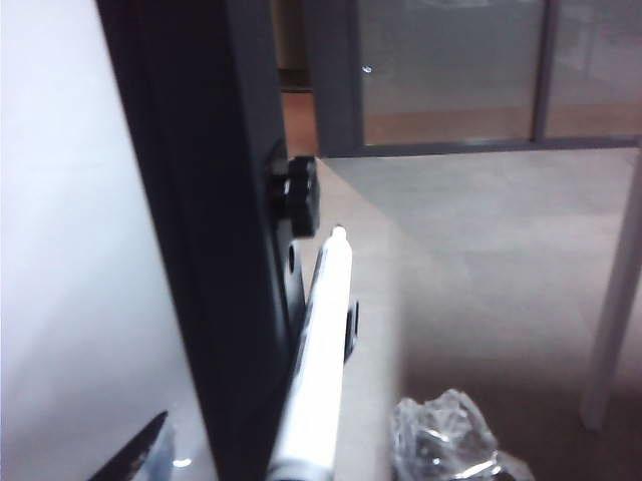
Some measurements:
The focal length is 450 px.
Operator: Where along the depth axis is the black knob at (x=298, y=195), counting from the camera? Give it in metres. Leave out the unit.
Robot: 0.12
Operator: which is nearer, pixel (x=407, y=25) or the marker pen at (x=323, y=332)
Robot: marker pen at (x=323, y=332)
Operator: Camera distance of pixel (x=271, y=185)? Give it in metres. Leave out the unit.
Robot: 0.12
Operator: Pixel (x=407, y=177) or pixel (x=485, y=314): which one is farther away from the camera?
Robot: pixel (x=407, y=177)
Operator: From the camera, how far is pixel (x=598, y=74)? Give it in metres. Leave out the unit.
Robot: 2.63
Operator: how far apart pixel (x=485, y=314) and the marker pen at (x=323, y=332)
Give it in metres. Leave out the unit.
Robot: 1.47
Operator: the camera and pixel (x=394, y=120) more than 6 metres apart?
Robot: Nope
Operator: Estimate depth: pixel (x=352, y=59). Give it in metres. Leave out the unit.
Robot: 2.68
